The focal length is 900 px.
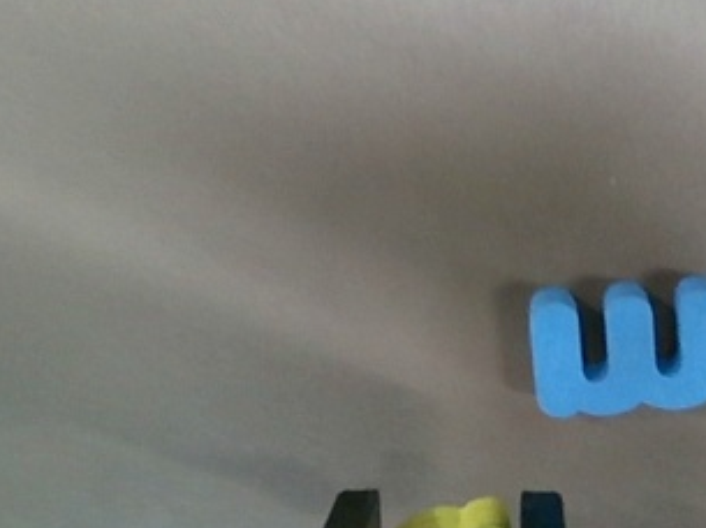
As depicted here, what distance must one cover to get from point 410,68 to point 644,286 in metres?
0.060

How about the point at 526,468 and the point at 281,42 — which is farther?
the point at 526,468

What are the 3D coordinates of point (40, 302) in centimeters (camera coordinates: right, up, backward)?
(-6.0, -0.7, -18.8)

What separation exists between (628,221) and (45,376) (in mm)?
120

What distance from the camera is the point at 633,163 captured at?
157 millimetres

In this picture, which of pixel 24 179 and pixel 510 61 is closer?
pixel 510 61

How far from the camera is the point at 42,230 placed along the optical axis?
182 mm

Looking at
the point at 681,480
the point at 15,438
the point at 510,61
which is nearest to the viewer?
the point at 510,61

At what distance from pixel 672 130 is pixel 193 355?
0.336ft

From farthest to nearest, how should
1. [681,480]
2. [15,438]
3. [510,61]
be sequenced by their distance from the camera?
[15,438] → [681,480] → [510,61]

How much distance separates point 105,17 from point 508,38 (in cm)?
7.2

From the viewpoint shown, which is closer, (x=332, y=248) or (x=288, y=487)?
(x=332, y=248)

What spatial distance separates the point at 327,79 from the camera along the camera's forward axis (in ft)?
0.531

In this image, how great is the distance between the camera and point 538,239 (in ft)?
0.542

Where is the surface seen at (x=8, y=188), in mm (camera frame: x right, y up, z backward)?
(-64, 15, -180)

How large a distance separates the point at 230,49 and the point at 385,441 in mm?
82

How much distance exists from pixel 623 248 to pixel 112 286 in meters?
0.099

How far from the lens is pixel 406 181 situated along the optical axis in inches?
6.53

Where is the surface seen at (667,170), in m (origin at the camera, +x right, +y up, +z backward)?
(0.057, 0.017, -0.156)

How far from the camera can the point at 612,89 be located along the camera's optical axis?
15.3 cm

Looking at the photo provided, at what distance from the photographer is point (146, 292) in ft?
0.601

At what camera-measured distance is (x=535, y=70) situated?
0.154 m

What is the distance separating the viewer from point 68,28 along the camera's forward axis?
0.168m
